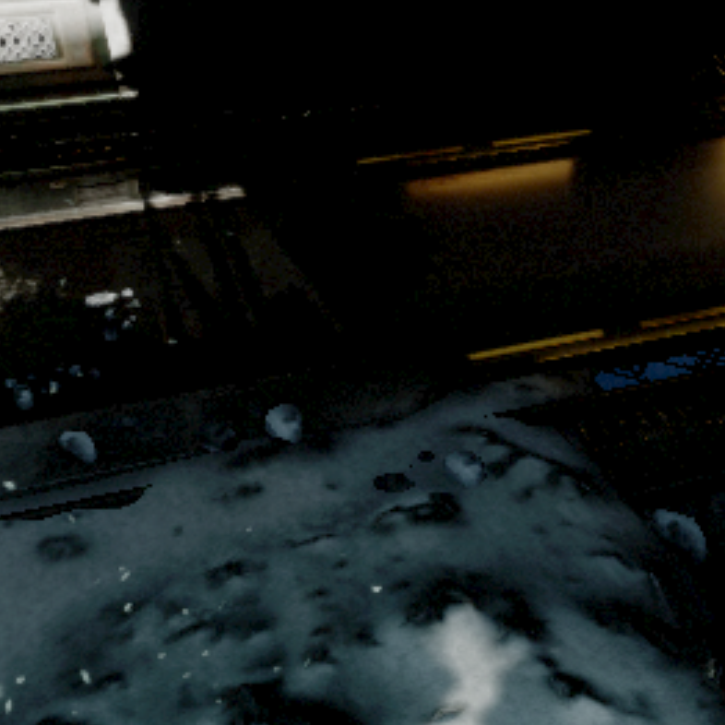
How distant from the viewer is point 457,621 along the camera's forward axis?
2.08 m

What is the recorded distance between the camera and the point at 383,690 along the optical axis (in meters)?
1.94

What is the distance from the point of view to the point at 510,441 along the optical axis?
312cm

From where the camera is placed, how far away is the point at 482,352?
3565 mm

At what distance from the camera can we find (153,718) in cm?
204

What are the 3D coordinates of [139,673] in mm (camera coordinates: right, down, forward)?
(-563, 805, 2222)

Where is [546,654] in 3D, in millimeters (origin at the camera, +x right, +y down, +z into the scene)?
(433, 688, 1971)

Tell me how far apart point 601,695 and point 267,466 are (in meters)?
1.51

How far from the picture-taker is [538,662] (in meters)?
1.94

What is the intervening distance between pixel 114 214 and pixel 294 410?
187 centimetres

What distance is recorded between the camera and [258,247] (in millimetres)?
4296

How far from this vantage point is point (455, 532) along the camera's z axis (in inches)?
102

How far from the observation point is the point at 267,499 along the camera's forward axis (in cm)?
291

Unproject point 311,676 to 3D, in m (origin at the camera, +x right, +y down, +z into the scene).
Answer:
(-0.12, 0.74, 2.00)
